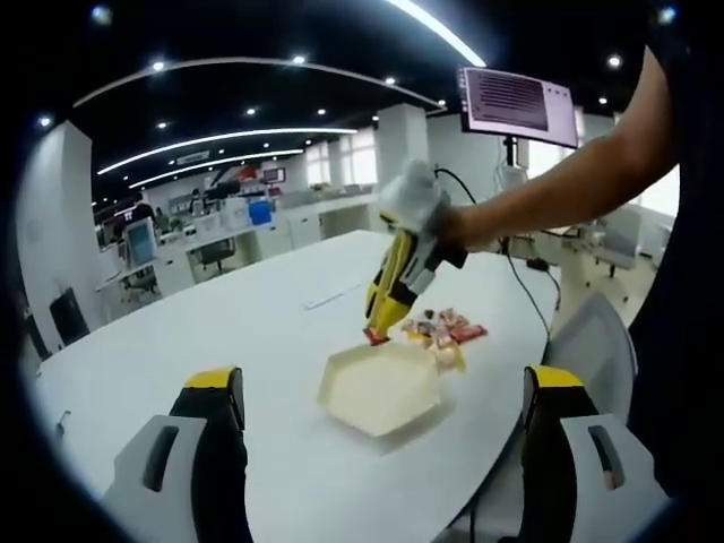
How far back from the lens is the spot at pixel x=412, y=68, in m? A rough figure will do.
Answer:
2.69
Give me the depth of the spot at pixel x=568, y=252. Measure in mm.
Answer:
2780
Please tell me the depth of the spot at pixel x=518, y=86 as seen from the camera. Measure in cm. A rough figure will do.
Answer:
70
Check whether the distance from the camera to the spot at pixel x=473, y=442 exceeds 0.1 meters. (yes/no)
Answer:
Yes
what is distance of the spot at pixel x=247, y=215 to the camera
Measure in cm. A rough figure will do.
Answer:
230
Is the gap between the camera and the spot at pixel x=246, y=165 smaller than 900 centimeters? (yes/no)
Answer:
Yes
